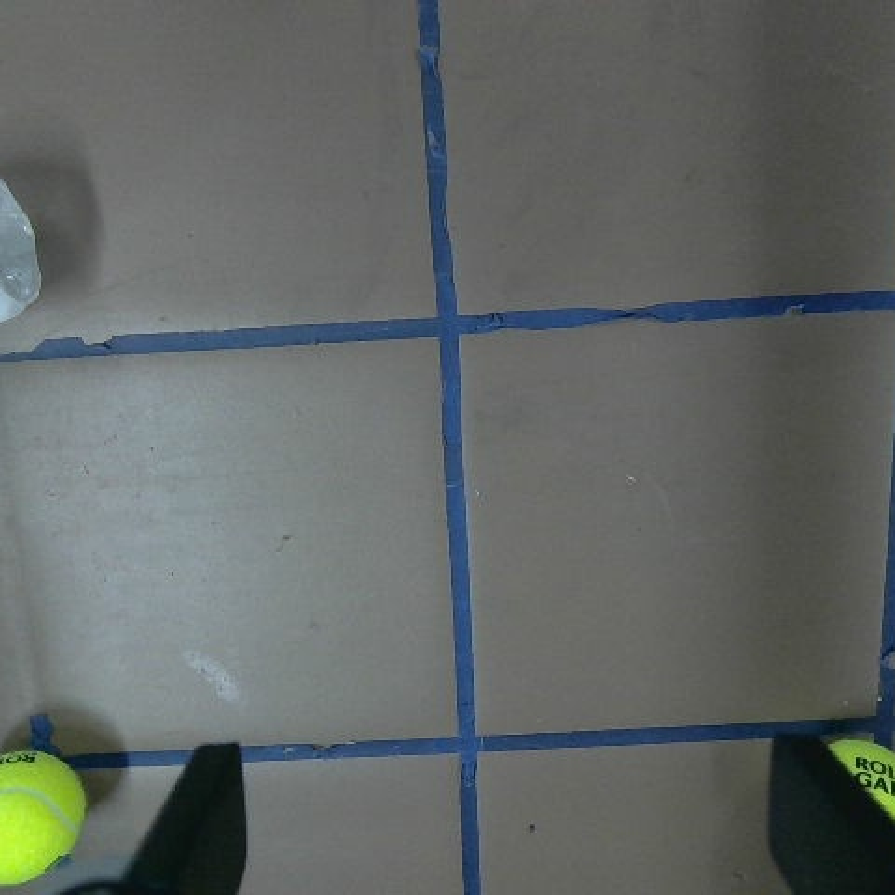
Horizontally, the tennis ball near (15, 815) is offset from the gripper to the left.
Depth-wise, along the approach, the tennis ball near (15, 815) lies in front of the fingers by 0.270 m.
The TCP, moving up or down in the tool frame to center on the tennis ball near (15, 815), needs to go 0.157 m down.
